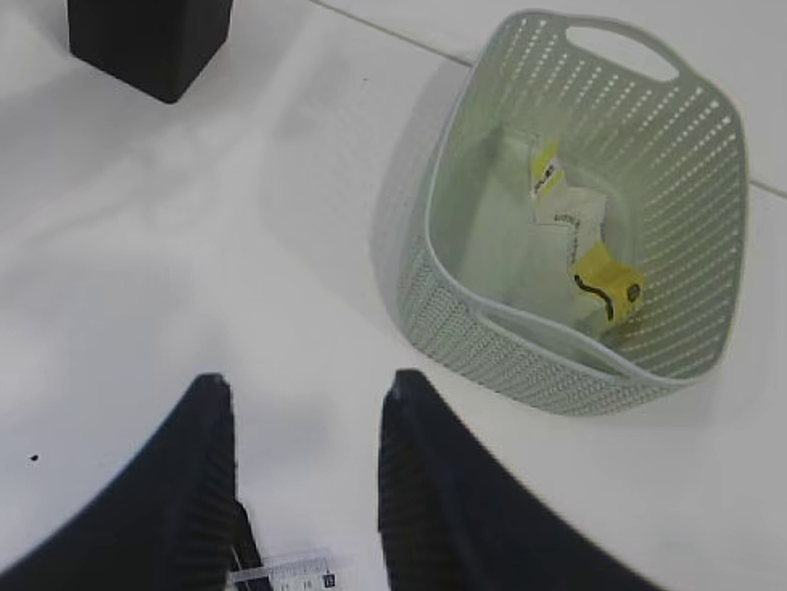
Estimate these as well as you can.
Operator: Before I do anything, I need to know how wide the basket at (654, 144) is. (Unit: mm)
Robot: Something like 164 mm.
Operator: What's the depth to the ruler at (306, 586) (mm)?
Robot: 346 mm, roughly.
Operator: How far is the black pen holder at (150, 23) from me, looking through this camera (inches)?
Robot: 17.1 in from the camera.
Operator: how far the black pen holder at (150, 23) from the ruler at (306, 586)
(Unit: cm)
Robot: Around 29.5 cm, point to point.
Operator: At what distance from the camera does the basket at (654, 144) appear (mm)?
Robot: 492 mm.
